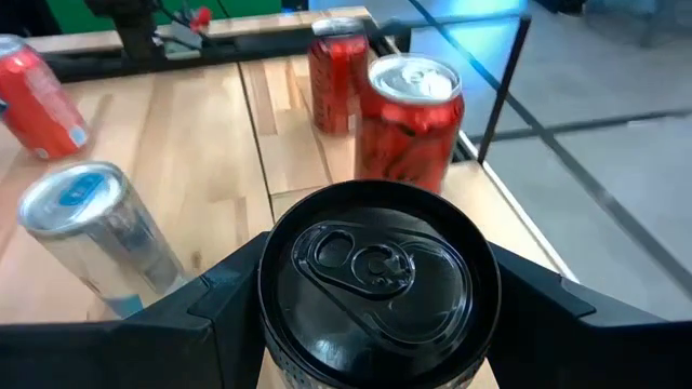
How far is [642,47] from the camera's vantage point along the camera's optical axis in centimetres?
246.3

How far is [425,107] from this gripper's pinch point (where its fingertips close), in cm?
11.1

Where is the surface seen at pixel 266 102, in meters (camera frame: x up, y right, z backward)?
(0.126, -0.108, -0.495)

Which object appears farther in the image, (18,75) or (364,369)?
(18,75)

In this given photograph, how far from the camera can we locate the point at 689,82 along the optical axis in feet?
6.963

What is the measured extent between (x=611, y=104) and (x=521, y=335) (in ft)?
8.160

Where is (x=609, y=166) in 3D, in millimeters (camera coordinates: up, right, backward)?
(114, 1249, -1629)

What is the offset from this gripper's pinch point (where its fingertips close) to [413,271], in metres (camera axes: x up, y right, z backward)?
(-0.001, 0.007, 0.024)

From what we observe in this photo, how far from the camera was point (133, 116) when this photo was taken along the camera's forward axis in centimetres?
47.4

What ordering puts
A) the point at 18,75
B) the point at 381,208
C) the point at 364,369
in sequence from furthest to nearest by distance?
the point at 18,75 > the point at 381,208 > the point at 364,369

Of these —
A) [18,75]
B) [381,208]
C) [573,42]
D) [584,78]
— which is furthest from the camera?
[573,42]

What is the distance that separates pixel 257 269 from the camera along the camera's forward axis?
0.082 metres

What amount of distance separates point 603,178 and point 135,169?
1849mm

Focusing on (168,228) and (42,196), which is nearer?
(42,196)

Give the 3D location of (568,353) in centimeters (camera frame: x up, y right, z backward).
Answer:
(-2.9, 4.0, -6.1)

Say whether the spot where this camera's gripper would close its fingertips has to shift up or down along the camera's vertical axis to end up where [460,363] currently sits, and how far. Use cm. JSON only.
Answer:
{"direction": "down", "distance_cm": 1.8}

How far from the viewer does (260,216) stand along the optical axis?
35.0 cm

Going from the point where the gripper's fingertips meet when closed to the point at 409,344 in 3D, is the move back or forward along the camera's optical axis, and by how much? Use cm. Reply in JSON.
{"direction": "back", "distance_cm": 3.5}

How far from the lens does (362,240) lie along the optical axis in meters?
0.092

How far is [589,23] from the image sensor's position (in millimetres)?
2778

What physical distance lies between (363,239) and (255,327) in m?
0.034

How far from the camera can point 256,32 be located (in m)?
0.612

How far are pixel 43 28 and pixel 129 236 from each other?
1.672 metres

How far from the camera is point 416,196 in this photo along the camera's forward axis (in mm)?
100

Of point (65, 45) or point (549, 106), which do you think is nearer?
point (65, 45)

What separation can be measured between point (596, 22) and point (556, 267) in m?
3.462
